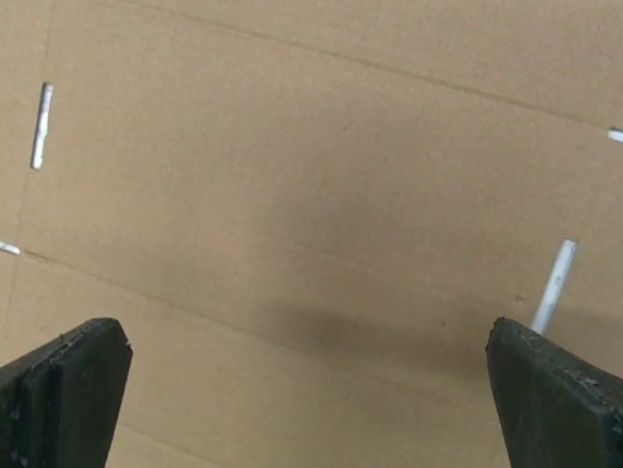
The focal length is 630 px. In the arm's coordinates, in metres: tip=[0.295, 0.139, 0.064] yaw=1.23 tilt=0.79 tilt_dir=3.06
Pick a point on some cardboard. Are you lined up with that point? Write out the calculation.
Cardboard: at (346, 74)
Going straight down, the gripper lands at: (352, 295)
Offset right in the picture: about 0.000 m
Offset up in the picture: about 0.067 m
Picture right, in the arm's axes = (cos(yaw), sin(yaw)) = (cos(1.23), sin(1.23)) = (0.334, 0.942)
Picture up, in the arm's axes = (-sin(yaw), cos(yaw)) = (-0.942, 0.334)
Move = offset right * picture right + offset up * picture up = 0.000 * (0.334, 0.942) + 0.067 * (-0.942, 0.334) = (-0.063, 0.022) m
Target = tip + move = (0.295, 0.139) + (-0.063, 0.022) = (0.232, 0.161) m
Length of the move = sqrt((-0.063)^2 + 0.022^2) = 0.067 m
Lined up (within 0.02 m)? 0.067 >= 0.02, so no
